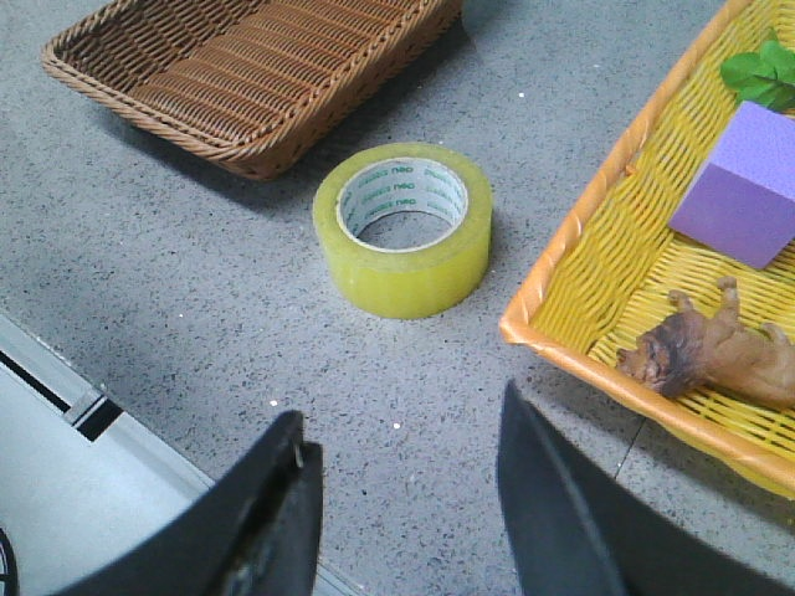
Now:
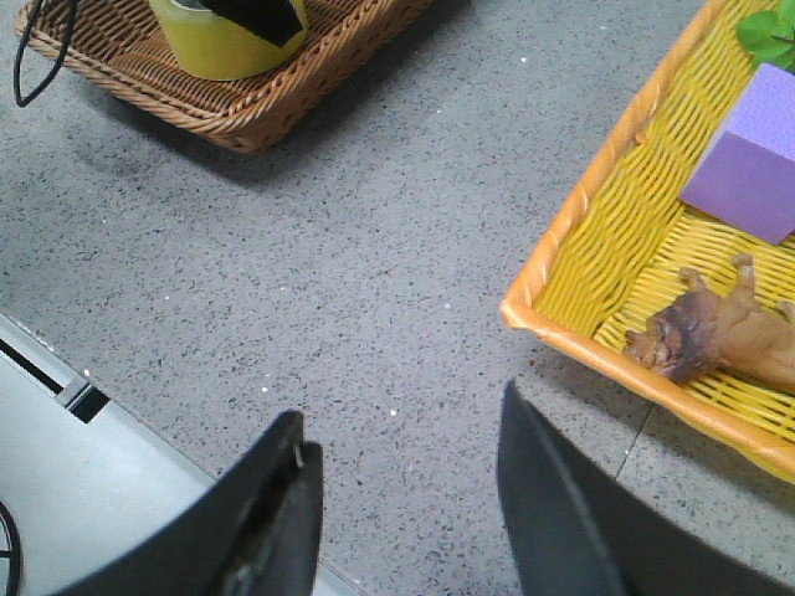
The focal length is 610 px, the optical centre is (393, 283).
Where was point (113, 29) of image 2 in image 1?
[133, 62]
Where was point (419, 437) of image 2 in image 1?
[421, 449]
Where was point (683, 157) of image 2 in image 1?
[672, 187]
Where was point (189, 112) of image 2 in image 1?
[206, 140]
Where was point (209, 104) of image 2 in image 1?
[223, 134]
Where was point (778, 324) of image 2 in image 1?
[760, 343]
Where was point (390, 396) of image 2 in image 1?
[394, 410]
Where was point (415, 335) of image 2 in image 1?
[418, 353]
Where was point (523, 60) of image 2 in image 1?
[521, 95]
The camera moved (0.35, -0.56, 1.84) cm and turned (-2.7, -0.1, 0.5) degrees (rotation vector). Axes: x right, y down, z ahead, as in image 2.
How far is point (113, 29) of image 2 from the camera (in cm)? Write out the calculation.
Match in image 1: (133, 62)
Lens distortion: small
Corrected for the turn = (133, 62) rotated by (2.7, 0.1, -0.5) degrees = (127, 31)
Shift in x = 127 - 113 = 14 px
Pixels from centre = 127 - 393 = -266 px
Depth = (focal length * move right - pixels from centre * move ahead) / shift = (610 * 0.35 - (-266) * 1.84) / 14 = (213.5 - (-489.44)) / 14 = 702.94 / 14 = 50.2 cm
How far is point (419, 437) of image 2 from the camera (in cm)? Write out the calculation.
Match in image 1: (421, 449)
Lens distortion: small
Corrected for the turn = (421, 449) rotated by (2.7, 0.1, -0.5) degrees = (423, 418)
Shift in y = 418 - 437 = -19 px
Pixels from centre = 418 - 283 = 135 px
Depth = (focal length * move down - pixels from centre * move ahead) / shift = (610 * (-0.56) - 135 * 1.84) / (-19) = (-341.6 - 248.4) / (-19) = -590 / (-19) = 31.1 cm
